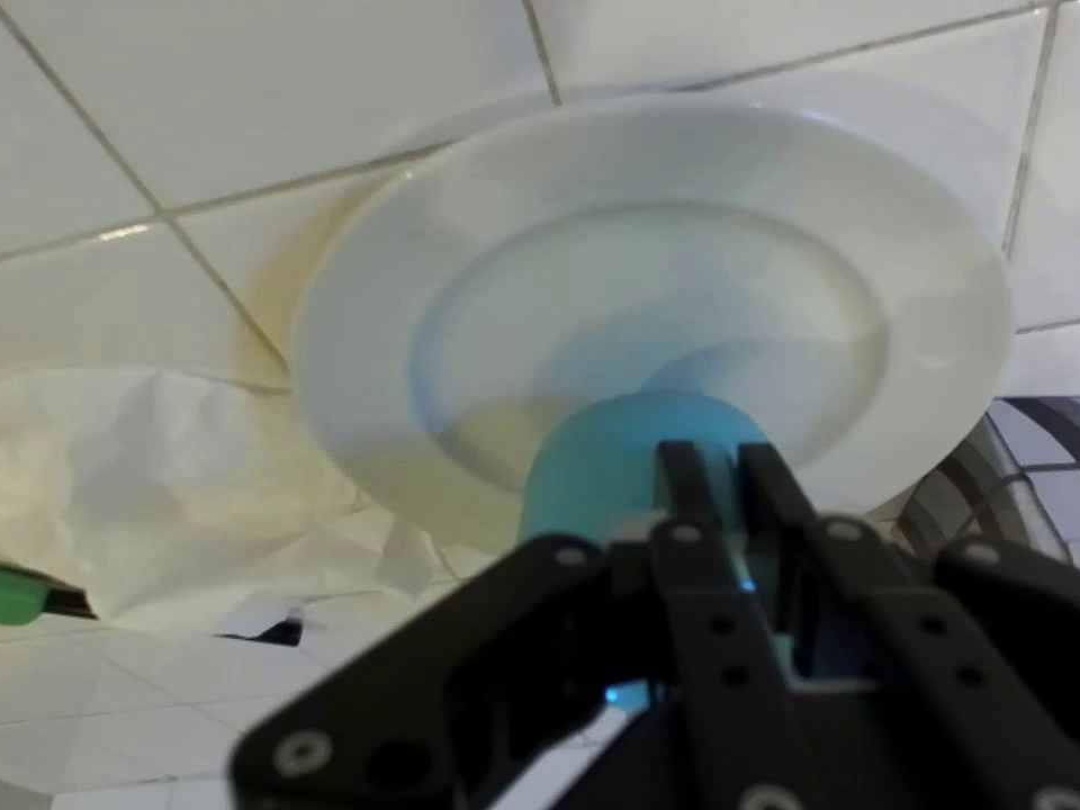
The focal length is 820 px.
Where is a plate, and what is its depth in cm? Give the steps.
Position in the image: (686, 243)
Opposite edges: (292, 355), (1003, 277)
Size in pixels = √((1003 - 292)² + (355 - 277)²) = 715 px
True size ≈ 19.5 cm
Distance = focal length × true size / size in pixels = 820 × 19.5 / 715 = 22.4 cm
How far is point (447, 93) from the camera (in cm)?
19.3
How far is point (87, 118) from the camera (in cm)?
19.8
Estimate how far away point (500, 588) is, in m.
0.112
